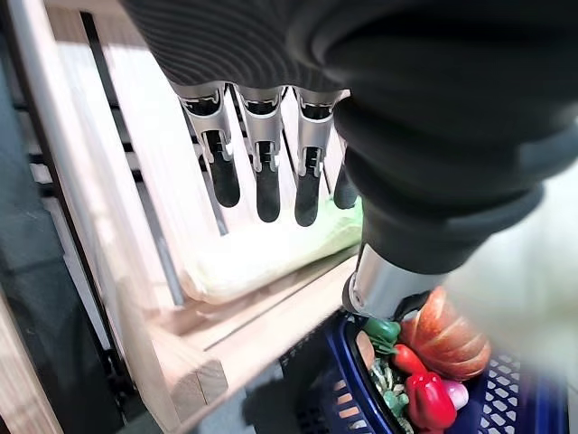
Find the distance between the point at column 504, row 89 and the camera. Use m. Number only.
0.046

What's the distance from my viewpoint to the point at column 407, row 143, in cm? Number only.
6.0

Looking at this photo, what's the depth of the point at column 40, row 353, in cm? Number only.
16.7

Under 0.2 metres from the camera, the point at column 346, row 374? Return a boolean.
False

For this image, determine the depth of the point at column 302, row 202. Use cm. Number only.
17.1

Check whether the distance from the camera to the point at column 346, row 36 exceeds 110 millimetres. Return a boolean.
False

